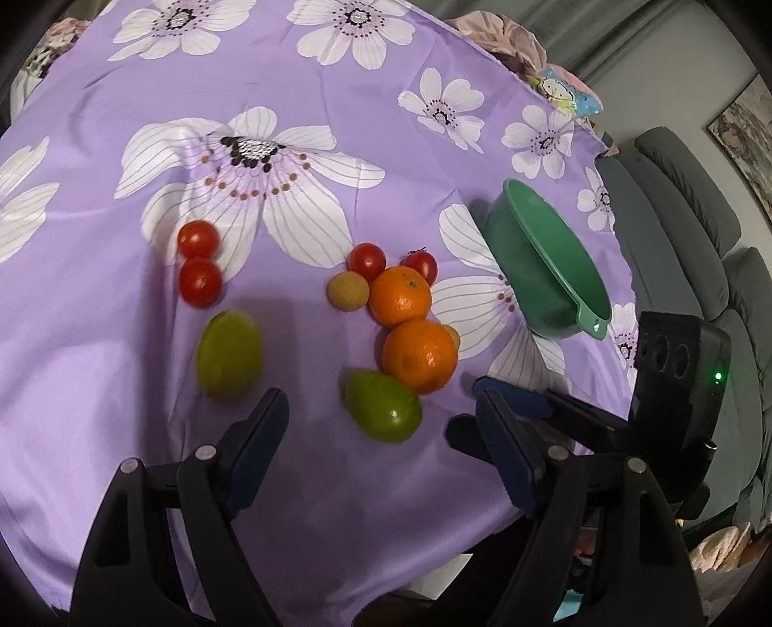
A person stands in front of the camera, facing it. Which of their hands, left or right, is nearer to the green bowl near (556, 281)?
left
If a banner gradually covered the image from the bottom up, which of the yellow fruit near (347, 290) or the green fruit near (387, 410) would be hidden first?
the green fruit
Moving sideways at a steady speed, the green bowl near (556, 281) would exit the picture quickest by heading which way, left or right?
right
